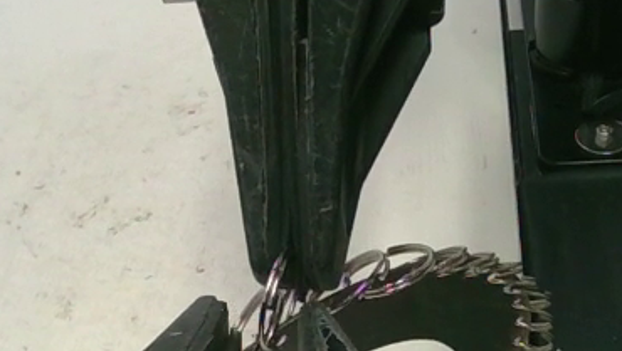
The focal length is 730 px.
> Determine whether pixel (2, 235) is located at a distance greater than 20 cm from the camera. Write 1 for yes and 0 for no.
1
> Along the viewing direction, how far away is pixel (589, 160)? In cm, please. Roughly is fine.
Its depth is about 41 cm.
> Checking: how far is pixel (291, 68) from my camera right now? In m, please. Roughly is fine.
The depth is 0.14 m.
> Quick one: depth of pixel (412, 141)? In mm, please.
459 mm, roughly.
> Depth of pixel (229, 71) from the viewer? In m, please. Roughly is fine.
Looks like 0.14 m.
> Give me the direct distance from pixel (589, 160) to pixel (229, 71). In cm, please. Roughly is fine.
32 cm
